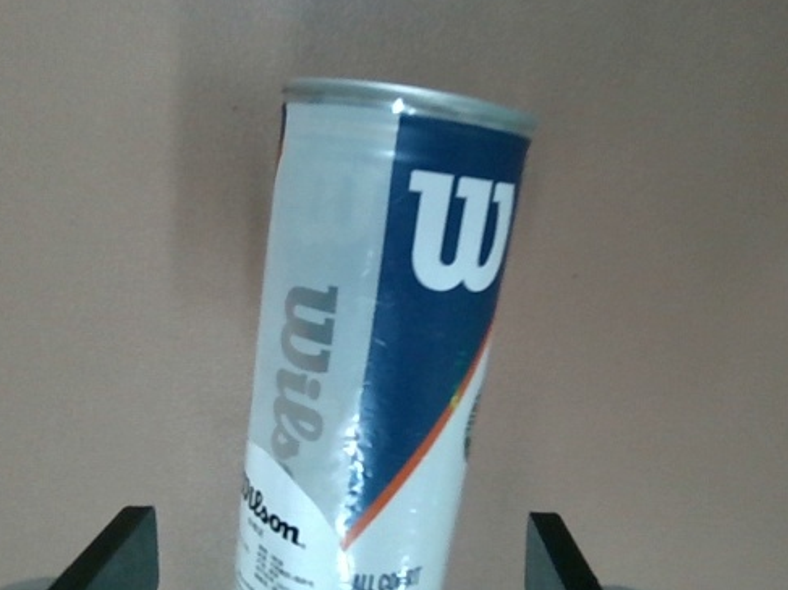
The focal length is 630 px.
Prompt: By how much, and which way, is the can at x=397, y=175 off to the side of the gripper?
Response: right 1.4 centimetres

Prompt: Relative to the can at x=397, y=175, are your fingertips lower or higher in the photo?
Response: lower

